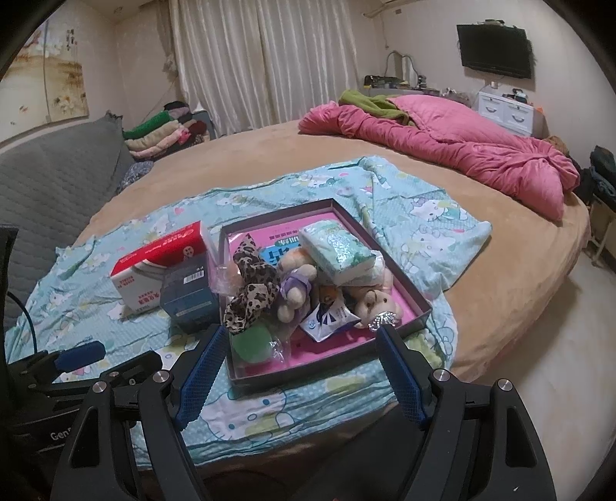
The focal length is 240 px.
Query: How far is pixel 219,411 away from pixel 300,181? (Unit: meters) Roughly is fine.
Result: roughly 0.58 m
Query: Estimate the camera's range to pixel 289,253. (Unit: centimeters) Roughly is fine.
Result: roughly 28 cm
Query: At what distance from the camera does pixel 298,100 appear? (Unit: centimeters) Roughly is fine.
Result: roughly 248 cm
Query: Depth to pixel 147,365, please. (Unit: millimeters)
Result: roughly 127 mm
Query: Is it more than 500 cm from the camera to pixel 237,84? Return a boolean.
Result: false
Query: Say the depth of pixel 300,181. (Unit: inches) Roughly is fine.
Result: roughly 25 in
